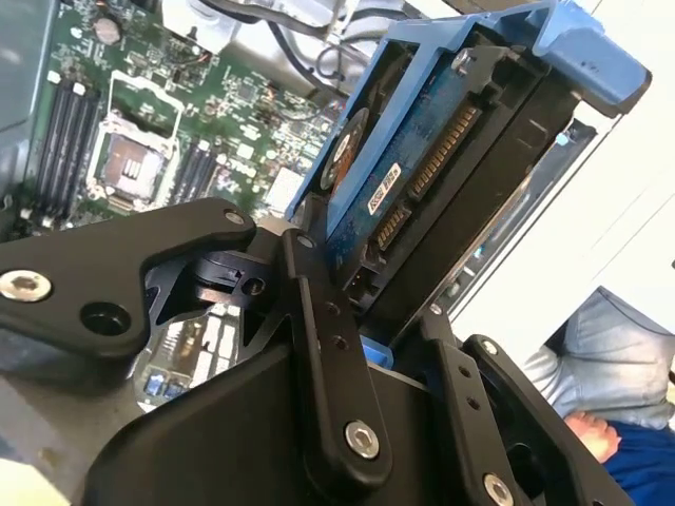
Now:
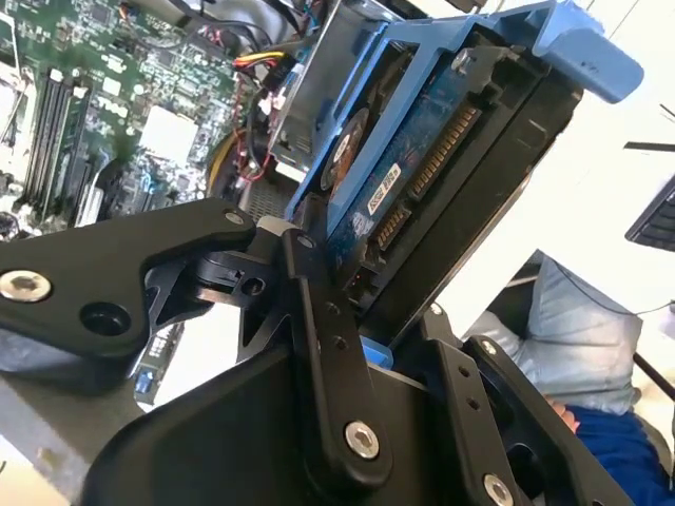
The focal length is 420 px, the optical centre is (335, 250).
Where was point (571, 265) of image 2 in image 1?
[620, 292]
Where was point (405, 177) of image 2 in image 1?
on the gripper
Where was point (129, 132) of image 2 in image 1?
[254, 189]
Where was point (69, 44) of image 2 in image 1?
[213, 117]
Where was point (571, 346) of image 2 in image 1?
[609, 363]
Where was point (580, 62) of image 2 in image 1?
moved
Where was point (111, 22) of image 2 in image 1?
[253, 98]
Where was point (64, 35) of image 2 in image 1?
[211, 110]
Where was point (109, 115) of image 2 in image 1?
[238, 175]
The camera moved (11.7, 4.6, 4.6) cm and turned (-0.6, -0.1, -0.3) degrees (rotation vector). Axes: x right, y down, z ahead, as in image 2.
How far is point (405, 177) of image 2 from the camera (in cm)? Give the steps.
Same point in image 1: it moves with the camera, so can't triangulate
Depth by eye: about 10.7 cm
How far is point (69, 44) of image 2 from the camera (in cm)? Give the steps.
Same point in image 1: (213, 117)
Lens distortion: small
Corrected for the turn = (213, 117) rotated by (0.6, 0.1, 0.3) degrees = (214, 112)
Disparity in x = 214 - 69 = 145 px
Pixels from centre = 214 - 335 = -121 px
Depth = (focal length * move right - pixels from centre * move ahead) / disparity = (420 * 11.7 - (-121) * 4.6) / 145 = (4914 - (-556.6)) / 145 = 5470.6 / 145 = 37.7 cm
